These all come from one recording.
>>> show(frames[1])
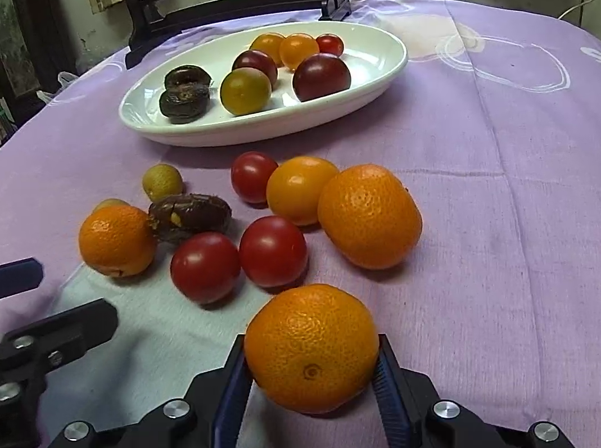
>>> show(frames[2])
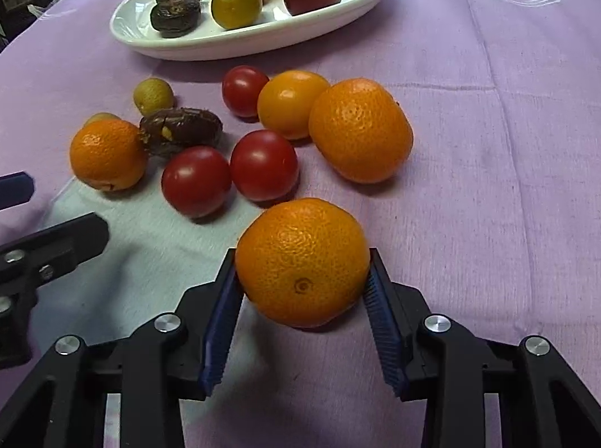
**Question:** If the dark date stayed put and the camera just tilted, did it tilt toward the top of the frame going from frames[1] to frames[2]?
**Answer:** no

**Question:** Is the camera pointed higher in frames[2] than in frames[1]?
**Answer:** no

